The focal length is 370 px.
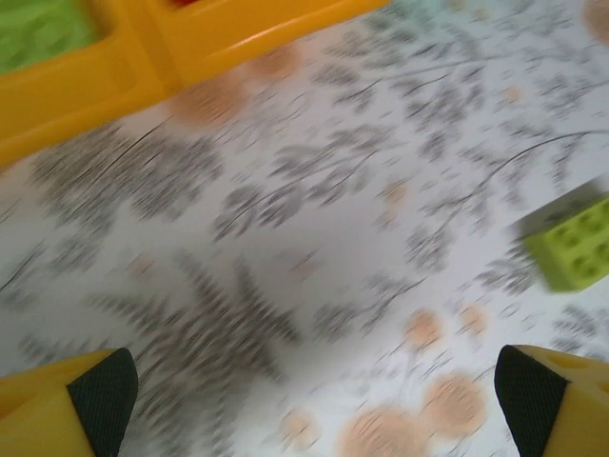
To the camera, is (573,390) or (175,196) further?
(175,196)

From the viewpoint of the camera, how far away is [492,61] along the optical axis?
218 millimetres

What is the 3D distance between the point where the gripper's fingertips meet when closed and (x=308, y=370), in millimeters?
81

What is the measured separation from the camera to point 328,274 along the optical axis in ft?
0.589

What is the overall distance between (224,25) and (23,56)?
0.286ft

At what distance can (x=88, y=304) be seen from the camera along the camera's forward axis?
0.534 feet

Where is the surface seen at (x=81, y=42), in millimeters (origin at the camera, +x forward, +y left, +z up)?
(154, 95, 78)

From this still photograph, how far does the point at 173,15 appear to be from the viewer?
143 millimetres

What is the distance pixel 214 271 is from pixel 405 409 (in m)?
0.110

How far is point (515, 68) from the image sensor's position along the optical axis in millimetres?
219

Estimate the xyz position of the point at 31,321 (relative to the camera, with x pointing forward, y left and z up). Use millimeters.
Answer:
(158, 119, -40)

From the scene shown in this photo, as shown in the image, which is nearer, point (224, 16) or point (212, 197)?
point (224, 16)

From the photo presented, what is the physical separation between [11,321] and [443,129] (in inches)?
9.00

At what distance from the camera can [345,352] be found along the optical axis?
17.3 centimetres

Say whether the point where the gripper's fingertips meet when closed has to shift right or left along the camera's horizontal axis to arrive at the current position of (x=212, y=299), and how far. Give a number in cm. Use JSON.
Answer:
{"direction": "left", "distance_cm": 4.5}

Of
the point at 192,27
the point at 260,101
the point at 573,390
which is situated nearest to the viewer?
the point at 573,390

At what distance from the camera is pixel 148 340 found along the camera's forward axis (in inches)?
6.42

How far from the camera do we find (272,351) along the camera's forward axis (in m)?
0.169

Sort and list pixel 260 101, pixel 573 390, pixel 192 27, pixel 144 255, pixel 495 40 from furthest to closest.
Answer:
pixel 495 40
pixel 260 101
pixel 144 255
pixel 192 27
pixel 573 390

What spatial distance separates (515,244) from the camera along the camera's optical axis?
196 mm

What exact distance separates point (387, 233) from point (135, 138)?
0.438 feet

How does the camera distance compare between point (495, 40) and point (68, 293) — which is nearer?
point (68, 293)

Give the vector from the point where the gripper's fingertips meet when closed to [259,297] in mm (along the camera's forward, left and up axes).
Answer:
(79, 24, 2)

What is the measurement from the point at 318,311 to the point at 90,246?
109 millimetres

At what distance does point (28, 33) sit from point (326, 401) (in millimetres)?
208

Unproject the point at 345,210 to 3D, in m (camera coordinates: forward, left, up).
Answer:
(0.187, -0.019, 0.009)

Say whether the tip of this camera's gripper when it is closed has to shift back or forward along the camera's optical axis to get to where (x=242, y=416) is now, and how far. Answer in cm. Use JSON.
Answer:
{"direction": "forward", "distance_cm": 6.8}
